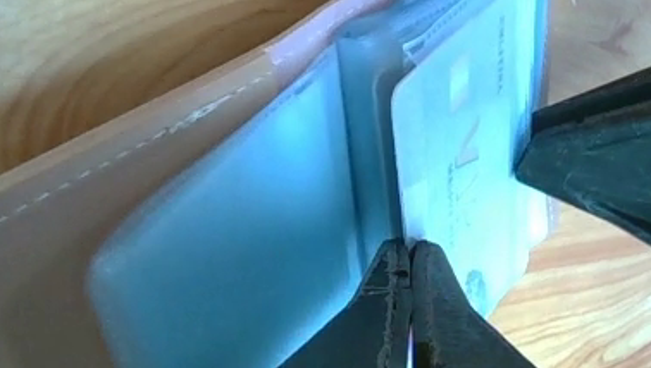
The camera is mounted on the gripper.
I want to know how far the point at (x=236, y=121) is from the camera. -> 123 mm
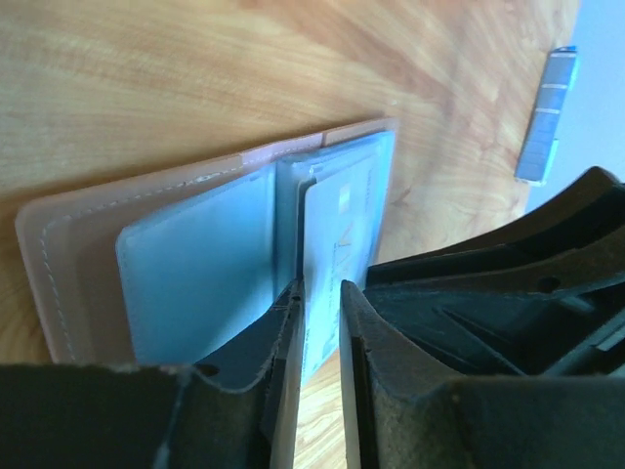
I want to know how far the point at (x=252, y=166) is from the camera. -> 133 mm
